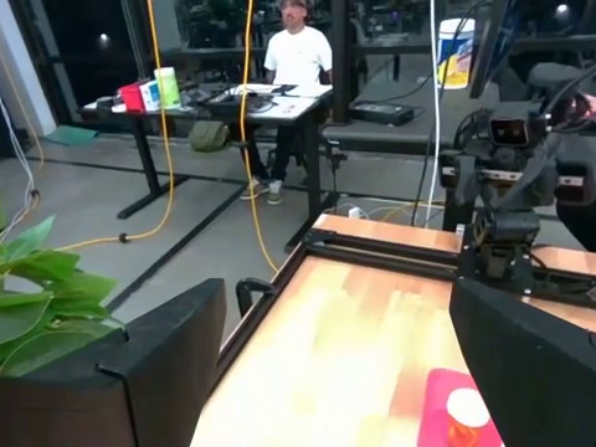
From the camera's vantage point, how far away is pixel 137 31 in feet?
13.150

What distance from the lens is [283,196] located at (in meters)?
3.036

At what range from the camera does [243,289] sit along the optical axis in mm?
745

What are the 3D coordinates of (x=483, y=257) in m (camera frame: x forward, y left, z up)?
(0.735, -0.339, -0.063)

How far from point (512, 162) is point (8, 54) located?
5262mm

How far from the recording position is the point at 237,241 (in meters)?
2.564

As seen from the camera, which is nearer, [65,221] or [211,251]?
[211,251]

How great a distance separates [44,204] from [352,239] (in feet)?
10.401

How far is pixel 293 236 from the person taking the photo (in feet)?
8.416

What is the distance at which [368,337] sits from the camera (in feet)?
2.139

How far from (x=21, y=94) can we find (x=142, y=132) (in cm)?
249.2

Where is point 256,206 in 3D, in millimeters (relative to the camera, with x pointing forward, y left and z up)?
(2937, 305, 121)

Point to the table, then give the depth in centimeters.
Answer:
(292, 107), 217.1 centimeters

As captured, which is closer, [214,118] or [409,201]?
[214,118]

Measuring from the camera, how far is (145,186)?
3375 mm

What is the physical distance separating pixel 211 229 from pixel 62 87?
3.398 metres

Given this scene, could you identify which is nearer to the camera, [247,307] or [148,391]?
[148,391]

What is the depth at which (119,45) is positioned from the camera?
4.282m
